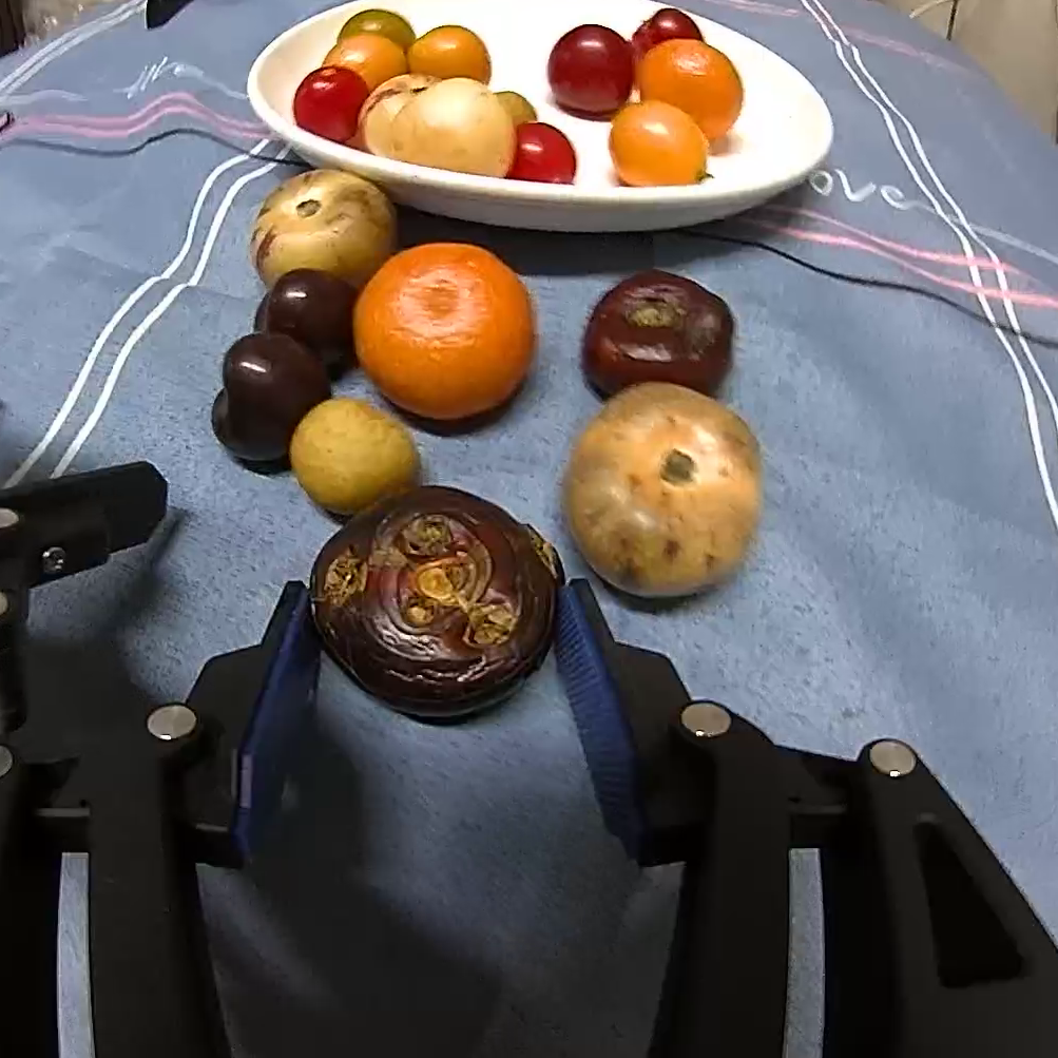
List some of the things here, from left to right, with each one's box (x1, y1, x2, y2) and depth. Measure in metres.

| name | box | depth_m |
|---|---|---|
| beige round fruit | [249, 170, 396, 290] | 0.176 |
| beige round fruit | [289, 398, 420, 516] | 0.133 |
| red cherry tomato | [293, 66, 369, 143] | 0.216 |
| small orange tomato | [323, 33, 407, 92] | 0.234 |
| beige round fruit | [358, 74, 439, 157] | 0.207 |
| beige round fruit | [390, 78, 516, 177] | 0.176 |
| small orange tomato | [407, 24, 492, 84] | 0.235 |
| red cherry tomato | [506, 121, 577, 184] | 0.196 |
| red cherry tomato | [546, 24, 634, 116] | 0.237 |
| beige round fruit | [563, 383, 762, 597] | 0.118 |
| small orange tomato | [610, 101, 708, 187] | 0.193 |
| red cherry tomato | [631, 7, 703, 61] | 0.259 |
| small orange tomato | [635, 39, 744, 139] | 0.213 |

